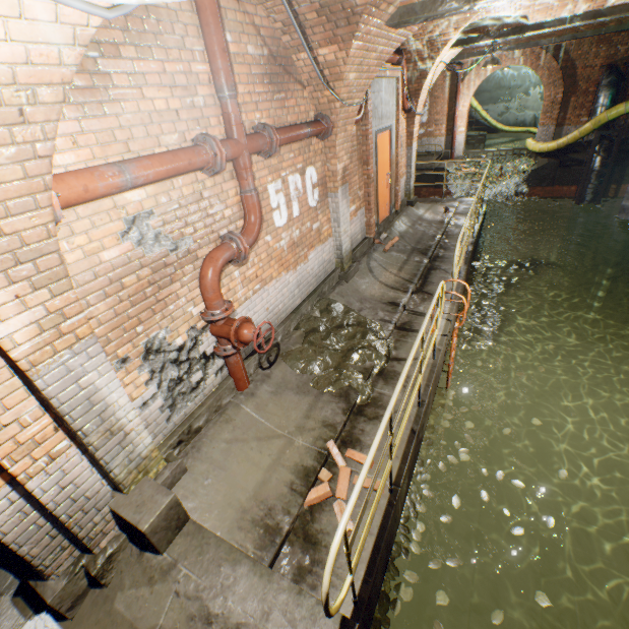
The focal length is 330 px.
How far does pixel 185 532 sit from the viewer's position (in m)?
3.09

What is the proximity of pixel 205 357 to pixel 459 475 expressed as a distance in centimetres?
745

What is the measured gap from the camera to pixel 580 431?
9.50 meters

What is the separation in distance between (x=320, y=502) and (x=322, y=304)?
325cm

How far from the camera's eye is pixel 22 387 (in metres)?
2.23

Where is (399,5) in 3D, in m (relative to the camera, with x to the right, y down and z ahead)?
(1.06, -3.84, 4.01)

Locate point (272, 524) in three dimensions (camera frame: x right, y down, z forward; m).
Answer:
(-0.41, 2.06, 3.20)

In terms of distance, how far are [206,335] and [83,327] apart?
1480mm

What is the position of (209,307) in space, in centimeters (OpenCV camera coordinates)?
(-117, -8, 362)

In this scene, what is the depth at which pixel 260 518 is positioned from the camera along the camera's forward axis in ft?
10.7

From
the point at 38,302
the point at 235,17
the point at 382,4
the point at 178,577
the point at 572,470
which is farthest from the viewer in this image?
the point at 572,470

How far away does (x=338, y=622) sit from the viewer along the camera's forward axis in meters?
2.43

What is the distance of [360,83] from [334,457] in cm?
539

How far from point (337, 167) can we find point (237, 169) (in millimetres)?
2404

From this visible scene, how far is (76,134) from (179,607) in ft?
12.4

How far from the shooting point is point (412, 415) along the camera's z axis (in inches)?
166

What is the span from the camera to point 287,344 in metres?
5.05

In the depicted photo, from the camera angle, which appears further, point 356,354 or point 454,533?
point 454,533

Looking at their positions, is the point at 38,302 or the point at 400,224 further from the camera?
the point at 400,224

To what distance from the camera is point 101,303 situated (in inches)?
106

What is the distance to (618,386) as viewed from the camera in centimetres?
1044

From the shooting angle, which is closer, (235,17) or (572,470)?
(235,17)

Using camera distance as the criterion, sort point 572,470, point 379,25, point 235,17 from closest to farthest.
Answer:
point 235,17, point 379,25, point 572,470
